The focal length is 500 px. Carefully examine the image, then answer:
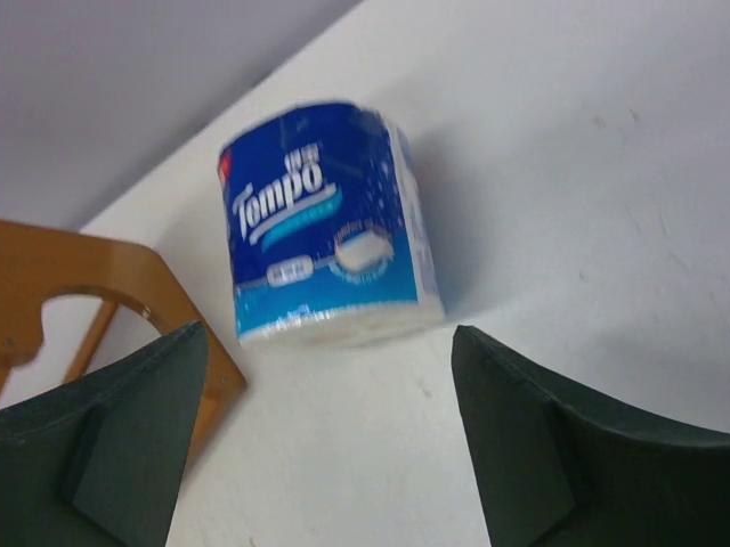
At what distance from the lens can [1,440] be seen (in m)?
0.06

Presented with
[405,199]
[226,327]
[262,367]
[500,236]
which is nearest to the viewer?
[405,199]

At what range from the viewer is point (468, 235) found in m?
0.29

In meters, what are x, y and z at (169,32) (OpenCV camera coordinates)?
(-0.139, -0.172, 0.343)

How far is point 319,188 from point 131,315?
0.30 meters

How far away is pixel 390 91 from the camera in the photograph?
33.2cm

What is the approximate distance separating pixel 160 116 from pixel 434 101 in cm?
25.1

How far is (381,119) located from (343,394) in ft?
0.57

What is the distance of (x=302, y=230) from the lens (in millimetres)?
229

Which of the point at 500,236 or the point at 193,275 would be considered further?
the point at 193,275

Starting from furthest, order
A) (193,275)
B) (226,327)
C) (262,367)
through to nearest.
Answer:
1. (193,275)
2. (226,327)
3. (262,367)

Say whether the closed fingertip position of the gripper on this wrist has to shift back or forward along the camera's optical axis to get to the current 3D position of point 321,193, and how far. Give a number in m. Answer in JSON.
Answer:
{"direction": "forward", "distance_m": 0.082}

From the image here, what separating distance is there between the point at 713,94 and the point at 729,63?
0.047 ft

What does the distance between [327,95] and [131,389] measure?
313mm

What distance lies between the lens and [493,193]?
284mm

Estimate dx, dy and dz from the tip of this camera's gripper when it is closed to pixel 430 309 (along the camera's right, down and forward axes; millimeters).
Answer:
(43, 0, 98)

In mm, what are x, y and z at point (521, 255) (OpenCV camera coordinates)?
(84, -10, 270)

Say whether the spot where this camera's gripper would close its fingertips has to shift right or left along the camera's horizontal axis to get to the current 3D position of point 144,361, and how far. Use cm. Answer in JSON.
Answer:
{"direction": "left", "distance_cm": 3.7}

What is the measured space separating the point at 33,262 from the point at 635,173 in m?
0.38

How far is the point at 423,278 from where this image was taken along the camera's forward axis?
24.2 centimetres

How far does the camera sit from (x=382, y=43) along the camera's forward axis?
340 mm

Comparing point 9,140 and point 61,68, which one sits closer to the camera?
point 61,68

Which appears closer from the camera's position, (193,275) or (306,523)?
(306,523)

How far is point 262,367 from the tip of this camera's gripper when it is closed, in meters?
0.23

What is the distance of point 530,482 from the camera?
91 mm

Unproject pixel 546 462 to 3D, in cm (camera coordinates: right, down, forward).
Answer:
(3.0, 3.2, 8.4)

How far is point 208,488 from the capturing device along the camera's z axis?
385 millimetres
